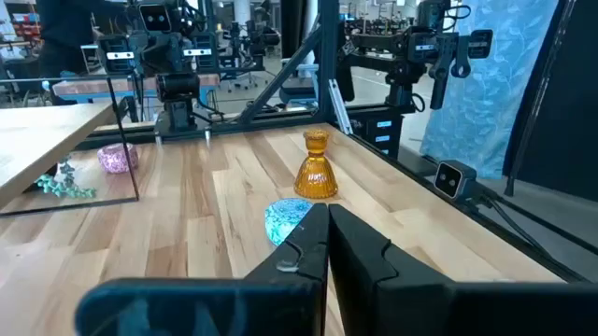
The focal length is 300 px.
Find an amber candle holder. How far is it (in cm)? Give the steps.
Pixel: (316, 186)
Edges: (316, 130), (316, 198)
Apparent size = 198 - 130 = 68 px
True size ≈ 10.3 cm
Distance from the camera = focal length · true size / apparent size = 300 · 10.3 / 68 = 45.4 cm
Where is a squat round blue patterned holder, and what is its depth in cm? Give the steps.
Pixel: (287, 210)
Edges: (266, 234), (297, 198)
Apparent size = √((297 - 266)² + (234 - 198)²) = 48 px
True size ≈ 5.8 cm
Distance from the camera = focal length · true size / apparent size = 300 · 5.8 / 48 = 36.2 cm
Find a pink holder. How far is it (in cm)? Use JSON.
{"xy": [110, 154], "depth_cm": 52.3}
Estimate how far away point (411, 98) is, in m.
0.895
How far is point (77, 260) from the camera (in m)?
0.339
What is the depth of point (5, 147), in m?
0.252
